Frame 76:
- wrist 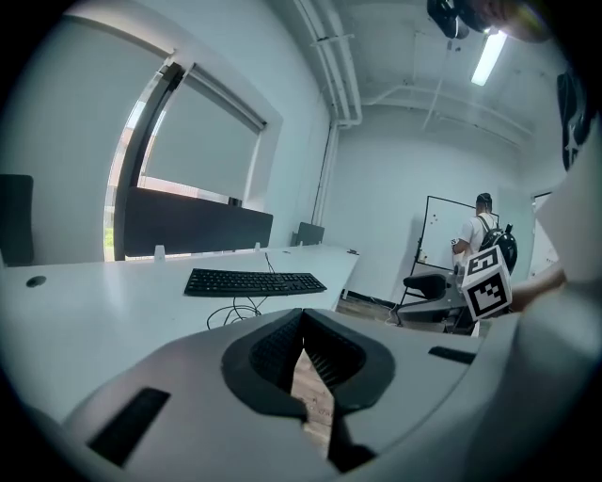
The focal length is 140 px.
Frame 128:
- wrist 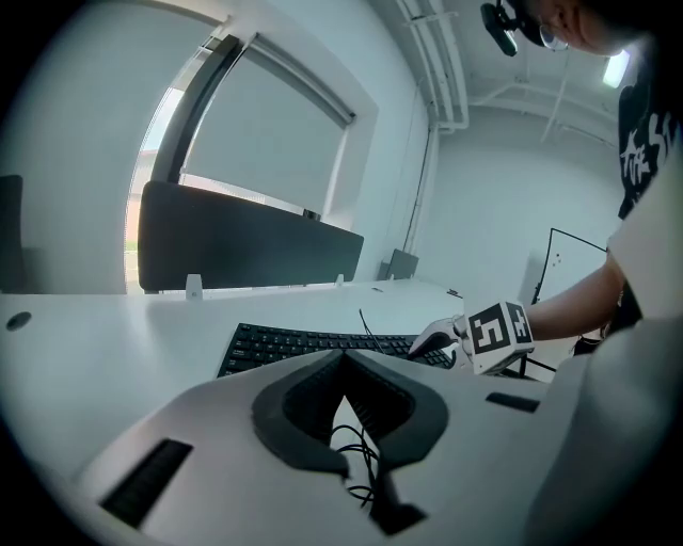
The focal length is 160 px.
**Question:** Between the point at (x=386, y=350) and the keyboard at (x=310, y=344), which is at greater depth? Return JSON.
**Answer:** {"result": "point at (x=386, y=350)"}

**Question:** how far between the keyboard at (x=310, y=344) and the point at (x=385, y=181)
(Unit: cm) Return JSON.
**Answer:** {"result_cm": 104.1}

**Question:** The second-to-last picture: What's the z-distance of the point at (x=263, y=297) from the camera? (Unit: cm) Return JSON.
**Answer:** {"result_cm": 37.6}

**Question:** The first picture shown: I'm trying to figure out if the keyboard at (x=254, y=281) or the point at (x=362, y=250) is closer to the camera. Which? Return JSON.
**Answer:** {"result": "keyboard at (x=254, y=281)"}

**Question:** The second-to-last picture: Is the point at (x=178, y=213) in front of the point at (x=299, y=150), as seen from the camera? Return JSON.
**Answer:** {"result": true}

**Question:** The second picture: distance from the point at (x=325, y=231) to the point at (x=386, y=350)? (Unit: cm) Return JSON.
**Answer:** {"result_cm": 42.9}

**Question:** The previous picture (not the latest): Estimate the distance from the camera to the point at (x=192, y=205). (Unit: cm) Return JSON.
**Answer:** {"result_cm": 46.5}

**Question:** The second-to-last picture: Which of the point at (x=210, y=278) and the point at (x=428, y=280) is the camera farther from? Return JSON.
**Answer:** {"result": "point at (x=210, y=278)"}

